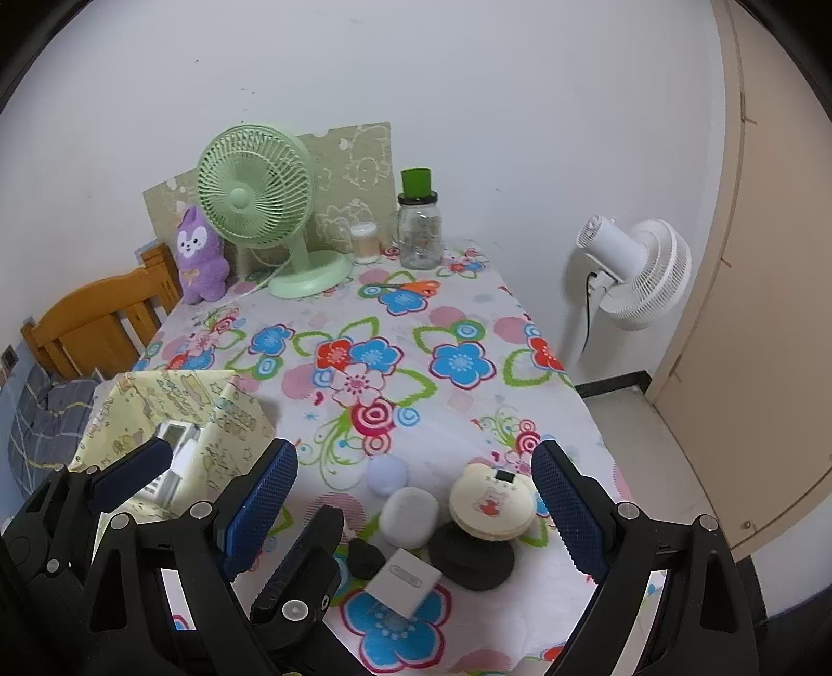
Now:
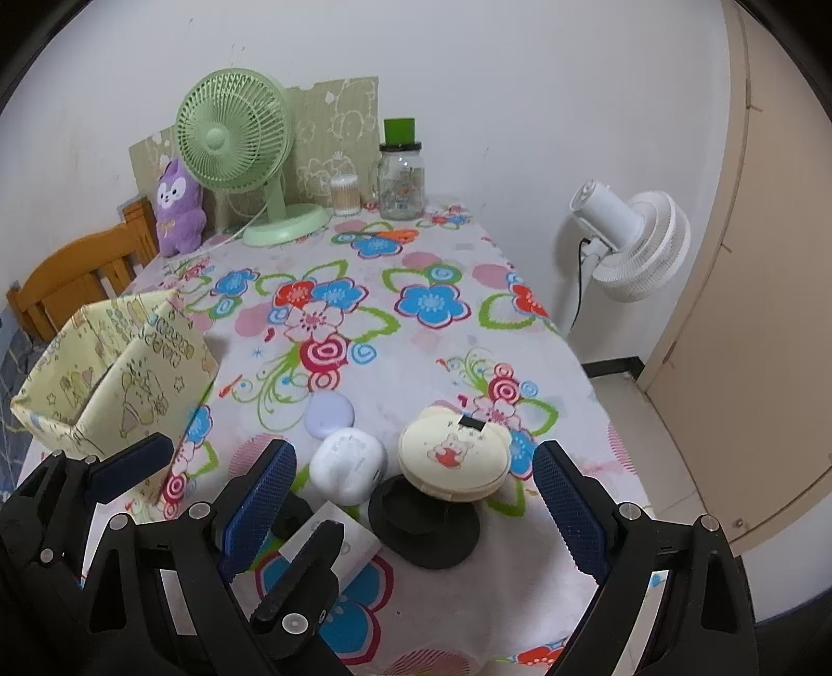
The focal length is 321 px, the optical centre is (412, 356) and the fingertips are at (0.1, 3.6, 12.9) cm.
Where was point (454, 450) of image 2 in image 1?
[493, 501]
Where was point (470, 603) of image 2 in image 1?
[510, 613]
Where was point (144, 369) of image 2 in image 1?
[220, 449]
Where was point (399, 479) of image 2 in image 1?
[452, 525]
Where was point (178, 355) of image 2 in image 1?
[245, 429]
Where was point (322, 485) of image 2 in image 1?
[390, 534]
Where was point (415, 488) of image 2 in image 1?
[465, 532]
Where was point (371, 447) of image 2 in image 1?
[428, 502]
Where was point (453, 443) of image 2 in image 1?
[492, 495]
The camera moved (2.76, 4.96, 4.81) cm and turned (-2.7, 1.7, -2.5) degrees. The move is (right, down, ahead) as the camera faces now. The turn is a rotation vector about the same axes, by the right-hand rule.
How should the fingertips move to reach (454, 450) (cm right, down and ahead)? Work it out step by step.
Match in image 1: (493, 501)
Lens distortion: too large to triangulate
Depth by eye ≈ 19.5 cm
Right of the camera ≈ 2.6 cm
Down from the camera ≈ 5.9 cm
From the fingertips = (right, down, depth) - fingertips = (2.6, 5.9, 19.5) - (0.1, 3.6, 12.9) = (2.5, 2.3, 6.6) cm
Would closing now pinch that exact spot? no
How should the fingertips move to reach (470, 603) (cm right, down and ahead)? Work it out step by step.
Match in image 1: (510, 613)
Lens distortion: too large to triangulate
Depth by eye ≈ 14.1 cm
Right of the camera ≈ 3.3 cm
Down from the camera ≈ 14.1 cm
From the fingertips = (right, down, depth) - fingertips = (3.3, 14.1, 14.1) - (0.1, 3.6, 12.9) = (3.2, 10.5, 1.2) cm
Would closing now pinch that exact spot? no
